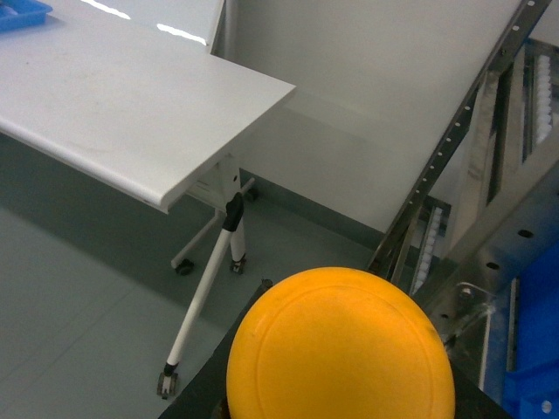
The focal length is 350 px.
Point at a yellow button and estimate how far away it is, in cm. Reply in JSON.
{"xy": [341, 345], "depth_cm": 6.2}
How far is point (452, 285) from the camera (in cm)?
39.8
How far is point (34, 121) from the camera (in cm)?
58.0
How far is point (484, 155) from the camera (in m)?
0.598
